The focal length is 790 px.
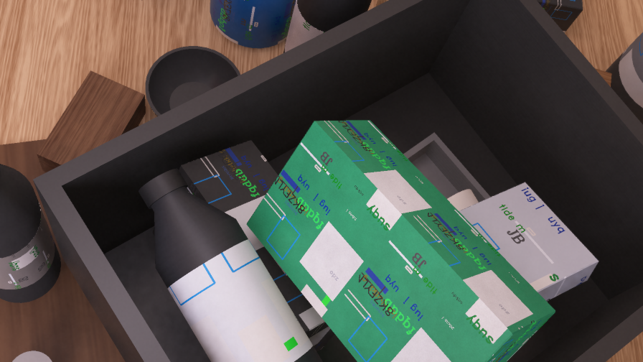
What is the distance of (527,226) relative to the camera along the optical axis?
59.1 centimetres

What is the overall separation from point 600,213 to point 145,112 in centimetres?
40.9

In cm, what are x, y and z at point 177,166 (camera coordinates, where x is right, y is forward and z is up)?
(-10.8, 59.6, 1.1)

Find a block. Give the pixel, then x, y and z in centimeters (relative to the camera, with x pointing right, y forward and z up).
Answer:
(92,120), at (-19.4, 67.4, 5.1)

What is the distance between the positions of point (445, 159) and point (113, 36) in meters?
0.332

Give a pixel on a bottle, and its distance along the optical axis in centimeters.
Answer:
(220, 279), 49.5 centimeters

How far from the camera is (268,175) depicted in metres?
0.607

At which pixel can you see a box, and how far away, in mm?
[532, 240], 583 mm

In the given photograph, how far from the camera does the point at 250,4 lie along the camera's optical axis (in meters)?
0.702

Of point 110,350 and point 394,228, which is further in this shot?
point 110,350

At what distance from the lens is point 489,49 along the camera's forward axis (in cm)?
69.2

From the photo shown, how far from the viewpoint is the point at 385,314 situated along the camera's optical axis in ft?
1.584

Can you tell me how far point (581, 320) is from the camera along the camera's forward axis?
2.342 ft

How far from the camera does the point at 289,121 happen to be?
0.664 metres

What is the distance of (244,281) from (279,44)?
0.341 metres

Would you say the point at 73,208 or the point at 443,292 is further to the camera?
the point at 73,208

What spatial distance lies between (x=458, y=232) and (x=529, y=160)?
25.7 cm

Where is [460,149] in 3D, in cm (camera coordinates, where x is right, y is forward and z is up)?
(13.3, 76.2, 3.1)

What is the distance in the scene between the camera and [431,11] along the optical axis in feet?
2.122

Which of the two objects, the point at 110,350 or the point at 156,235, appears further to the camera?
the point at 110,350
